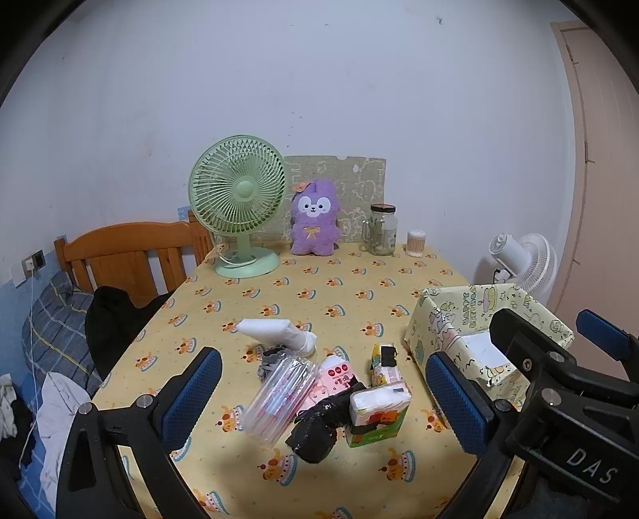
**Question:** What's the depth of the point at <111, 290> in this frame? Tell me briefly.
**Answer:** Approximately 0.621 m.

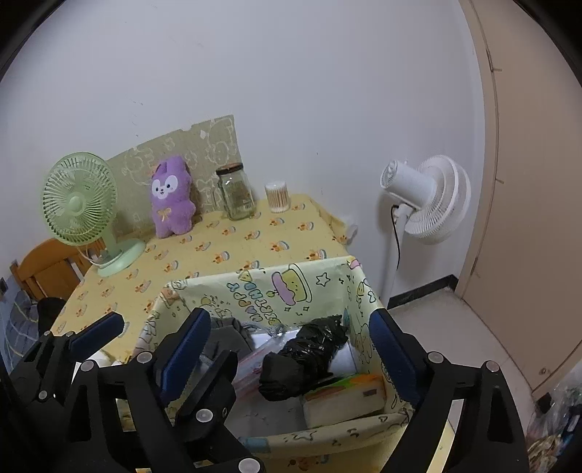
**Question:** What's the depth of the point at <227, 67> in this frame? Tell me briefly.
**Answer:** Approximately 0.460 m.

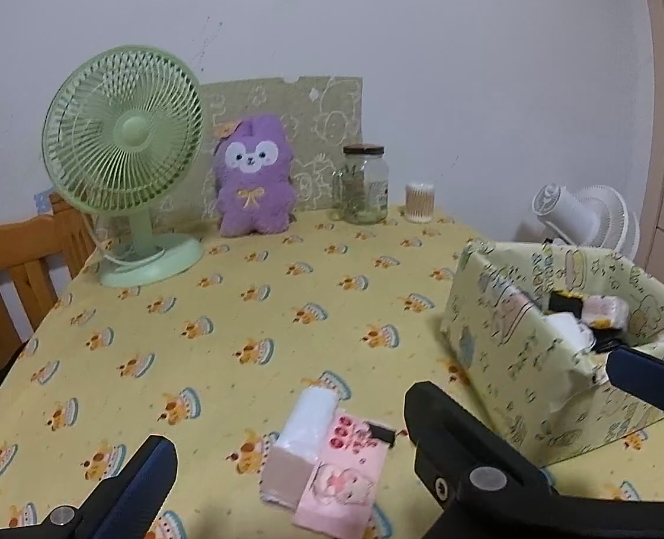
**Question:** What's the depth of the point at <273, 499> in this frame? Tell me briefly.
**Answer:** Approximately 0.180 m.

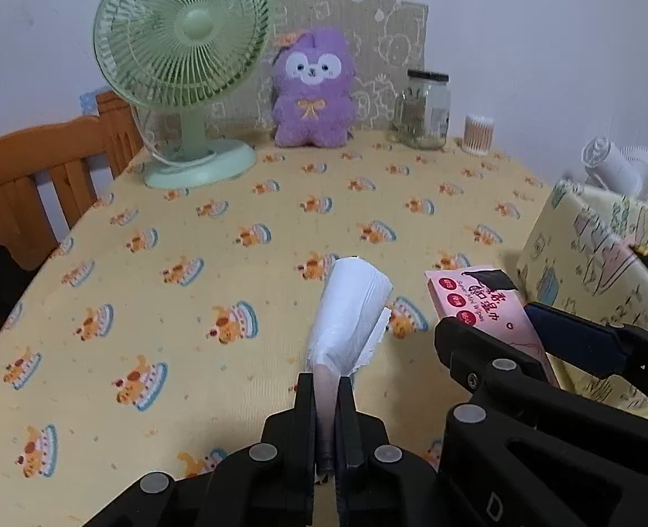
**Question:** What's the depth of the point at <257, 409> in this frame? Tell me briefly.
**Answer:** Approximately 0.183 m.

